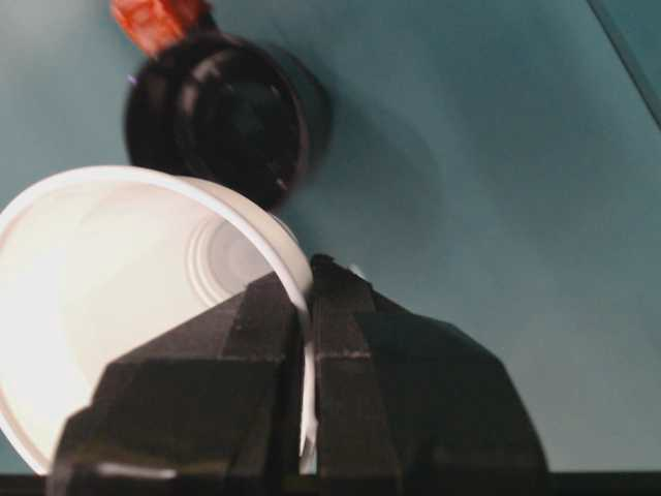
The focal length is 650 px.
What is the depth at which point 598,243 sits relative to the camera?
0.29 meters

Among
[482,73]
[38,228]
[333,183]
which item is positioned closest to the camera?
[38,228]

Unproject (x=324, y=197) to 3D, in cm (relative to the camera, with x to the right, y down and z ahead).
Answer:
(-0.9, -3.8, 30.4)

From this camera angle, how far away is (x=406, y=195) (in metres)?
0.30

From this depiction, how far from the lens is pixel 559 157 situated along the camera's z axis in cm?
28.0

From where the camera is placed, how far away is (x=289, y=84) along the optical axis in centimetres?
22.7

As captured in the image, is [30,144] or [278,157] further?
[30,144]

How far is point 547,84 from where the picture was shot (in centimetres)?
27.3

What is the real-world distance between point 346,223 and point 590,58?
0.417 ft

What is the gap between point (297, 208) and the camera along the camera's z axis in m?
0.31

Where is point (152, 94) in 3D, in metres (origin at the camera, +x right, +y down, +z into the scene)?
(-0.074, -0.071, 0.248)

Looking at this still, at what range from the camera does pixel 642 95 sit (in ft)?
0.88

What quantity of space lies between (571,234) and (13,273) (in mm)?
233

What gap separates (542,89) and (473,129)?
0.109 feet

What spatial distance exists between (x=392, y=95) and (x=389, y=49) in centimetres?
2.0

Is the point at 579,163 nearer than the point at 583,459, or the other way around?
the point at 579,163

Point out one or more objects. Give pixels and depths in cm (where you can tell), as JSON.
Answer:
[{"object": "holder", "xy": [222, 118], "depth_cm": 27.9}, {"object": "cup", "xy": [115, 311]}]

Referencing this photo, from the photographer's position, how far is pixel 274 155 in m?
0.29
